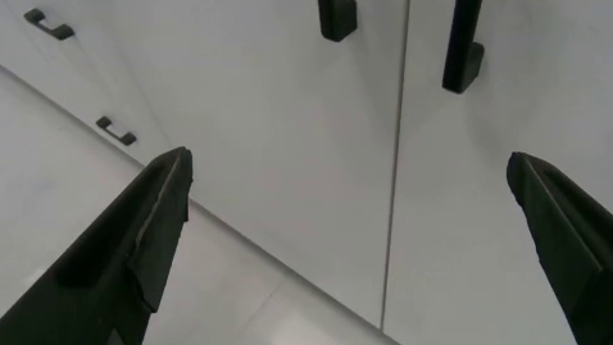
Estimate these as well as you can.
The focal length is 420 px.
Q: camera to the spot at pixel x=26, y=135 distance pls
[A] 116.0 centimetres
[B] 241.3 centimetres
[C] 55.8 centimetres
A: A
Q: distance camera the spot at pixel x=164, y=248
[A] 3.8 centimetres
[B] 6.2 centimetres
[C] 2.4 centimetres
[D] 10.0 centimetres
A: D
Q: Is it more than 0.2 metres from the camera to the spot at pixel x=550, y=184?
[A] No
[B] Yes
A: A
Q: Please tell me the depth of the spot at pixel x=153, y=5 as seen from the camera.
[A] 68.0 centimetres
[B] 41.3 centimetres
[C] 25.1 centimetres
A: B
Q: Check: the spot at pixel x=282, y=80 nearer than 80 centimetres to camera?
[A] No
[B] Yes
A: B
